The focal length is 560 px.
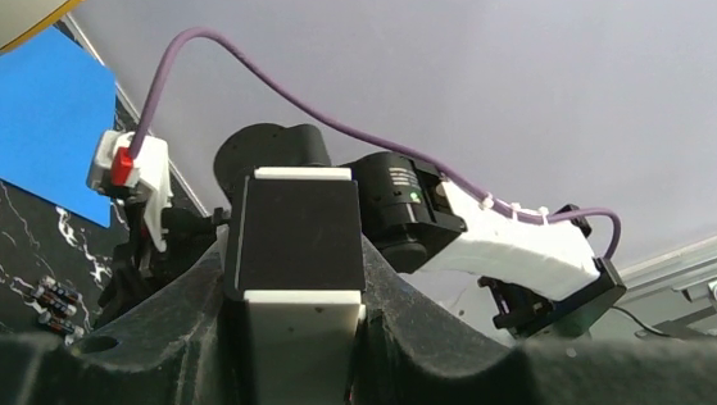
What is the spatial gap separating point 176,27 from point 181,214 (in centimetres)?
44.2

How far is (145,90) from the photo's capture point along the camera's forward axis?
78.2 centimetres

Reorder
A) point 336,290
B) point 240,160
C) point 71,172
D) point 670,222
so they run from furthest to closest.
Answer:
1. point 670,222
2. point 71,172
3. point 240,160
4. point 336,290

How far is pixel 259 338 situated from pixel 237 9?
27.88 inches

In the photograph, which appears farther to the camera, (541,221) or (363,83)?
(363,83)

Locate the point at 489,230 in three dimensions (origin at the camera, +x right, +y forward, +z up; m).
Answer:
(0.097, 0.432, -0.020)

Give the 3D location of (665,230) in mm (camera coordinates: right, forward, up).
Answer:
(464, 890, -41)

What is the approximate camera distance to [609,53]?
0.75 meters

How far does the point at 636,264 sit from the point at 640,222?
0.257ft

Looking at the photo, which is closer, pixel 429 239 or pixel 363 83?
pixel 429 239

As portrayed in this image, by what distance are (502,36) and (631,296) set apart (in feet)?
1.59

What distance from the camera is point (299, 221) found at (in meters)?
0.10

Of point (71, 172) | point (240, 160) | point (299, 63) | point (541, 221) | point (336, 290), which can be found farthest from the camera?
point (299, 63)

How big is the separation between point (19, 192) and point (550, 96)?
0.66m

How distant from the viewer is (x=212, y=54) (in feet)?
2.48

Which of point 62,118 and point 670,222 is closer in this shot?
point 62,118

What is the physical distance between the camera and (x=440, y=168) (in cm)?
44.4

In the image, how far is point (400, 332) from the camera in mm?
80

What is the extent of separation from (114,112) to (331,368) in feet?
2.11

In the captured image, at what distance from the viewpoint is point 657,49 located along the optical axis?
2.458 feet

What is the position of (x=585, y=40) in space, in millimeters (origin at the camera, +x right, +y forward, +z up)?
(296, 744, 214)

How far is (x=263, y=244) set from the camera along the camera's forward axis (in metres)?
0.09

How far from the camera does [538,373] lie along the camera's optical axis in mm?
35
